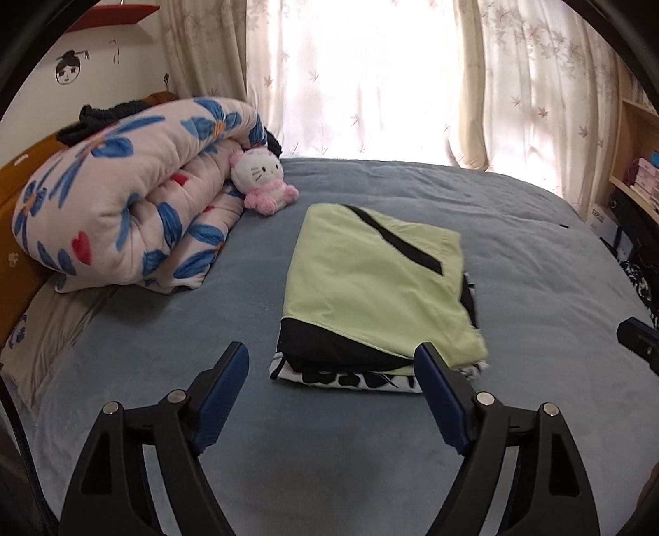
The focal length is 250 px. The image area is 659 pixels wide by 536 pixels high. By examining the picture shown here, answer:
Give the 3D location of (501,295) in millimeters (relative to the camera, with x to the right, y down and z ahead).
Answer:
(319, 29, 389)

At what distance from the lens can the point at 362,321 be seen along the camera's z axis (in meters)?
0.296

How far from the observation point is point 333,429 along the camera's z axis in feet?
0.862

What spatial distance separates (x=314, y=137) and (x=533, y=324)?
1.063 meters

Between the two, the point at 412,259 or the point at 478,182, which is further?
the point at 478,182

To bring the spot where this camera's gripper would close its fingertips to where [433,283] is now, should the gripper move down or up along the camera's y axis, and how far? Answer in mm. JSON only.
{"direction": "up", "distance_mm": 30}

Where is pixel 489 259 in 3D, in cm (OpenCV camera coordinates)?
(34.5, -4.5, 46.1)

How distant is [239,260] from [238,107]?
0.428m

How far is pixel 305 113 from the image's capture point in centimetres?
93.7

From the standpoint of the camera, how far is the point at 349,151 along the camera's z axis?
1.037 meters

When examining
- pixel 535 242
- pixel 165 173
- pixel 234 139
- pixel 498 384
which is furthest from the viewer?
pixel 234 139

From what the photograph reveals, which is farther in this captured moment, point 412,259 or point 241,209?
point 241,209

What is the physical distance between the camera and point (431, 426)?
9.85 inches

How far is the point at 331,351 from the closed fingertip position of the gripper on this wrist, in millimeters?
155

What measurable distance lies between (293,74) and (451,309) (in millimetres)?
1105

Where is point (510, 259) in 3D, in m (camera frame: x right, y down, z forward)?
(0.405, -0.046, 0.456)

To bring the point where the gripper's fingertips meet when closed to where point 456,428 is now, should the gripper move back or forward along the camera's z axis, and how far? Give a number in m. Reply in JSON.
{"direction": "back", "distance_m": 0.062}

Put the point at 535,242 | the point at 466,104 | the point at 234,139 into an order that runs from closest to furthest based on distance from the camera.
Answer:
the point at 535,242
the point at 234,139
the point at 466,104

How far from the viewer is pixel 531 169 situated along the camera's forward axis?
0.869 metres

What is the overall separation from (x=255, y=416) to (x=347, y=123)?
3.613 feet

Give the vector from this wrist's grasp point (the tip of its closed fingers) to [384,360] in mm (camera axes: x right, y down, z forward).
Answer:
(64, 57, 143)

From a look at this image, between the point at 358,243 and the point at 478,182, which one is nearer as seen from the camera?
the point at 358,243

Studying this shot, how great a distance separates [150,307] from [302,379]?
0.370m

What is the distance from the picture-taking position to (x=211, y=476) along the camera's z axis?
20.9 centimetres

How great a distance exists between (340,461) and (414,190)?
2.359 ft

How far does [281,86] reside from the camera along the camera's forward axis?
863mm

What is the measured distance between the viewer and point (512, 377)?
0.903 feet
